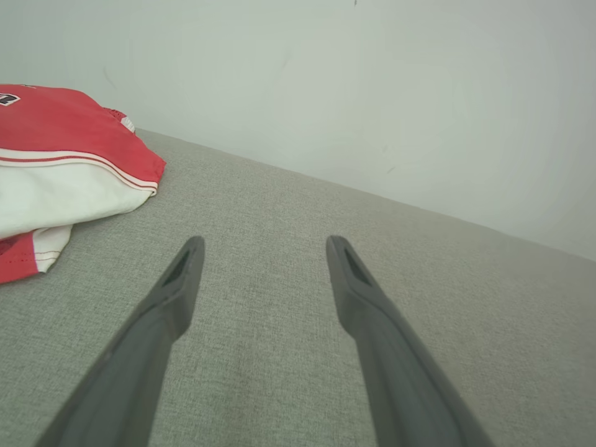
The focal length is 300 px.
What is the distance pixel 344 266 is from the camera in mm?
91

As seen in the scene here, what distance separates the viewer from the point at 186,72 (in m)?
0.533

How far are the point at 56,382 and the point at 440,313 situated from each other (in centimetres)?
29.3

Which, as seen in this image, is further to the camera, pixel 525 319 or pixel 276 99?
pixel 276 99

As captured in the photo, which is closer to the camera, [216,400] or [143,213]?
[216,400]

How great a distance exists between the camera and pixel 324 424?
0.568 feet

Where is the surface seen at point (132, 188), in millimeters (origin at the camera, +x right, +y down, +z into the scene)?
(-155, -34, 266)

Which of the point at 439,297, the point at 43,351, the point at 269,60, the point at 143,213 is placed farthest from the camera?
the point at 269,60

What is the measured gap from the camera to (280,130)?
59.2 cm

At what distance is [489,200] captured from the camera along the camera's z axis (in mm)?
684

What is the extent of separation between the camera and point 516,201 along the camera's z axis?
2.248 ft

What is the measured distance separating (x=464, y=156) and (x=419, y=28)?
256 mm

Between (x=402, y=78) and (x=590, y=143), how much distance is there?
1.317ft

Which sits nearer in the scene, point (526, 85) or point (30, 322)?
point (30, 322)

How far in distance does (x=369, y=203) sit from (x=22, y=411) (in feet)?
1.336

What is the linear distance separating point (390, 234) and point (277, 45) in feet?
1.259

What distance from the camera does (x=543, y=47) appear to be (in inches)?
21.21

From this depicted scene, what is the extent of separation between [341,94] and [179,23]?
1.009 feet

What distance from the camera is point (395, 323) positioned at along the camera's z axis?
7.3 cm

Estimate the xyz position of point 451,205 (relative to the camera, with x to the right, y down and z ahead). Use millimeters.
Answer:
(329, -39, 686)

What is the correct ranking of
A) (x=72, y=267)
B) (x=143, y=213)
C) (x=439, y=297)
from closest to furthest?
(x=72, y=267), (x=143, y=213), (x=439, y=297)

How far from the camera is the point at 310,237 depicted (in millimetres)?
308

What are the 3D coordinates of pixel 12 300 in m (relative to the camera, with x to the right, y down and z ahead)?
(-0.180, 0.049, 0.162)
